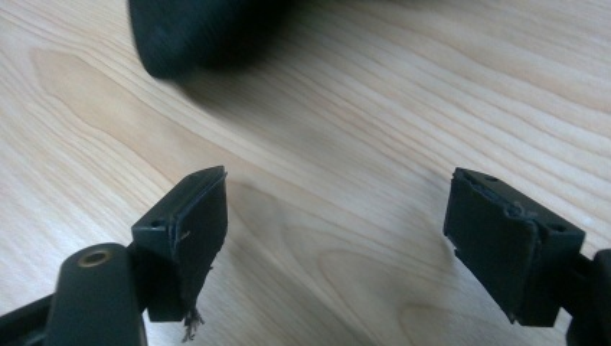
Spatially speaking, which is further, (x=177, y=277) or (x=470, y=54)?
(x=470, y=54)

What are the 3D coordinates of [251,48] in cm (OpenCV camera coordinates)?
(-2.6, -6.2, 15.3)

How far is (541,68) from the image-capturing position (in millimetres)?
141

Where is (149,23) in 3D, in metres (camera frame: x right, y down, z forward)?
(-0.061, -0.059, 0.122)

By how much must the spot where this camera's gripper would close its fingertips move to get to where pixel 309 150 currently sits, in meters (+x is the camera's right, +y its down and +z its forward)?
(-0.007, -0.018, 0.016)

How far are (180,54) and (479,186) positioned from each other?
0.12m

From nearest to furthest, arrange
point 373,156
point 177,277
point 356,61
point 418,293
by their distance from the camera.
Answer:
point 177,277 → point 418,293 → point 373,156 → point 356,61

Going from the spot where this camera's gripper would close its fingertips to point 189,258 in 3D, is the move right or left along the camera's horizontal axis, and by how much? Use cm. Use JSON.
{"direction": "left", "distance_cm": 3.5}

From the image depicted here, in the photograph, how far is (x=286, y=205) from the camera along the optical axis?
0.389 ft

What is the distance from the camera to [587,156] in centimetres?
12.3

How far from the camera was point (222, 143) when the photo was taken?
0.429 ft

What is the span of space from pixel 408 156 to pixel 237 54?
94mm

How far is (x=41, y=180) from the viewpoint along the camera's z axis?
127 mm

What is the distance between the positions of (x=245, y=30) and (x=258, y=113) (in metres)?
0.05

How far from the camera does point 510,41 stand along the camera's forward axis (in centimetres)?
14.8

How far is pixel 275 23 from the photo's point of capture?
159 millimetres

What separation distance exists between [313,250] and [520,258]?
63 millimetres

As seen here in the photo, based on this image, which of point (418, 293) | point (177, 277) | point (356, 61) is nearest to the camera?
point (177, 277)

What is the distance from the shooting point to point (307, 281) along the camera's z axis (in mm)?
107

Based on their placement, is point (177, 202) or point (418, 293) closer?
point (177, 202)

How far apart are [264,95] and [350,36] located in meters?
0.05

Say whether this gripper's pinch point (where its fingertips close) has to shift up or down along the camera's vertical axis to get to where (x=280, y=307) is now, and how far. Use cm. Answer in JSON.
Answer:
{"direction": "down", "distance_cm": 3.6}

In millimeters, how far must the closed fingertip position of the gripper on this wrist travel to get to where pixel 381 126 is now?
42

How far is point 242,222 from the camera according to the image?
0.12 metres

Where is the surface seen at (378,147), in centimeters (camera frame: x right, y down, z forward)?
(3.0, -1.1, 12.8)

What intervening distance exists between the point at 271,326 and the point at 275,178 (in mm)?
53
